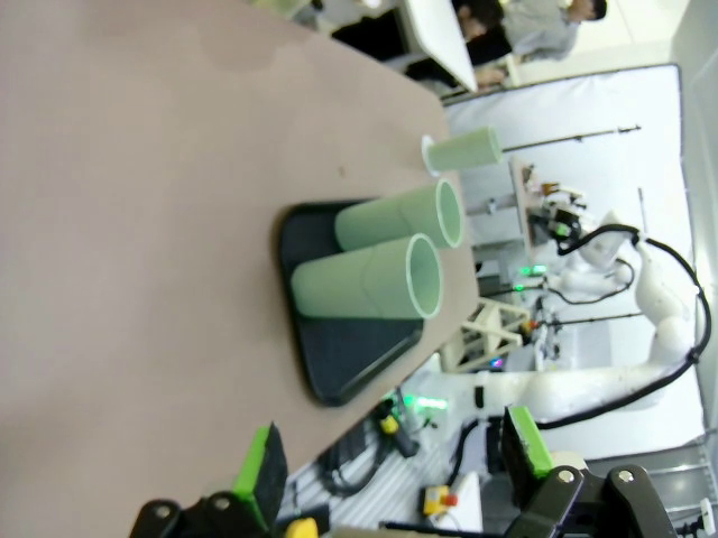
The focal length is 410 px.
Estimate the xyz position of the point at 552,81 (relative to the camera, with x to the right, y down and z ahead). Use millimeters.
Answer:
(1346, -1369, 2439)

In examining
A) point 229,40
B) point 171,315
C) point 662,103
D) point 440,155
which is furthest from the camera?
point 662,103

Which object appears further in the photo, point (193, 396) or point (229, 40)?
point (229, 40)

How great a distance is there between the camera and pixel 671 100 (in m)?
2.170

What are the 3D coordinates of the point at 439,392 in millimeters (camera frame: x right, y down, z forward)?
(200, 298, 1006)

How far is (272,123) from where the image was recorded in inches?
18.71

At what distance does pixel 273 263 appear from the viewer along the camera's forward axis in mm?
457

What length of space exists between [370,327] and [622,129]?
278.0 cm

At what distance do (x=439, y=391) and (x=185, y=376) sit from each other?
0.785 metres

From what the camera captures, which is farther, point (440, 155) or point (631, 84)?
point (631, 84)

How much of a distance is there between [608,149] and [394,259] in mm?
2898

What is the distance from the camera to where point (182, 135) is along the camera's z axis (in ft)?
1.189

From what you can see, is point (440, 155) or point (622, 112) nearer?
point (440, 155)

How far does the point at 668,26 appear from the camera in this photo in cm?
296.2

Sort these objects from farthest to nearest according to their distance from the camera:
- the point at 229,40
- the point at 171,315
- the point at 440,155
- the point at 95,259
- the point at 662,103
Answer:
the point at 662,103, the point at 440,155, the point at 229,40, the point at 171,315, the point at 95,259

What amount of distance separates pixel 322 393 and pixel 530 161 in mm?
2691

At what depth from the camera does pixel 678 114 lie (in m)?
2.207

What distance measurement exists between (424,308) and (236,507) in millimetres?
355

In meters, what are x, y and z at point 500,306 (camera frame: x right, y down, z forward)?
(0.779, 0.171, 2.193)

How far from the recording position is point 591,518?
3.43 inches

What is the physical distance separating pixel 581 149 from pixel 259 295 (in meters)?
2.866

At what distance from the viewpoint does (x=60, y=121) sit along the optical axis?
0.252 meters

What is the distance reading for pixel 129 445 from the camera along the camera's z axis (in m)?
0.283
